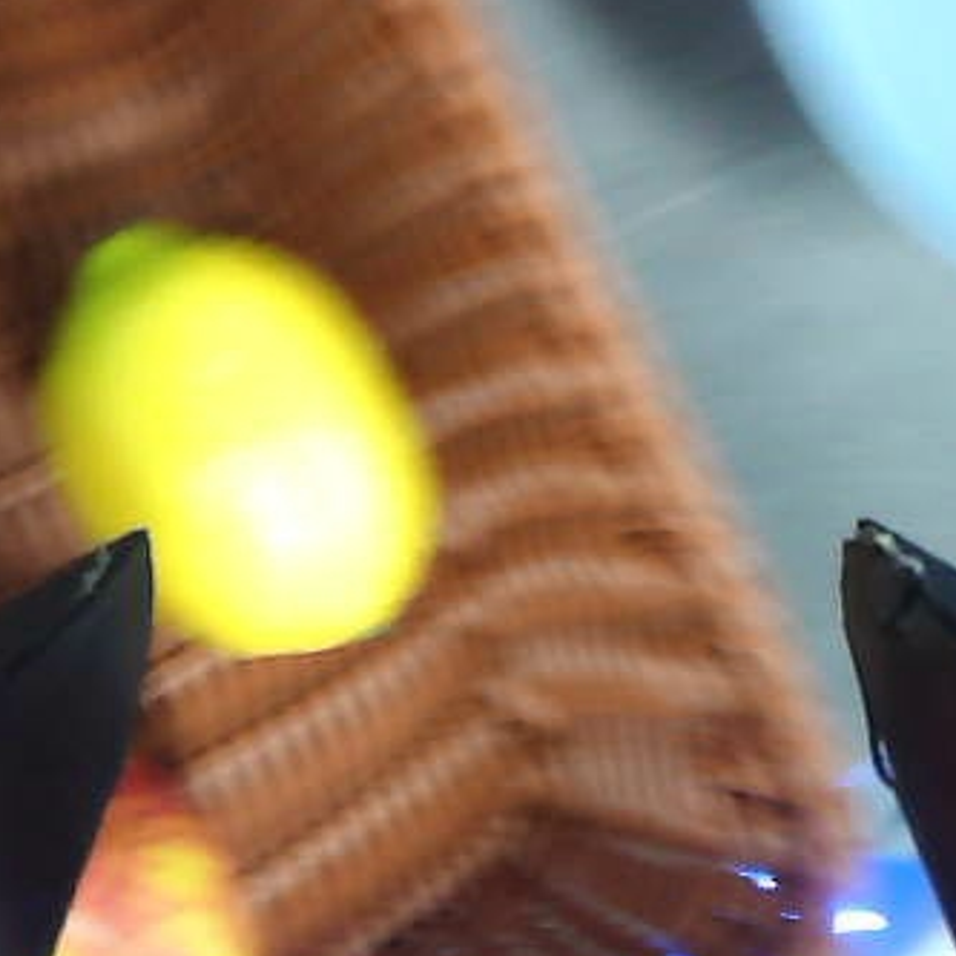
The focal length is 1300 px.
Question: How far would my fingertips travel in a straight line to get to the lemon @ (231,417)?
Answer: ~8.5 centimetres

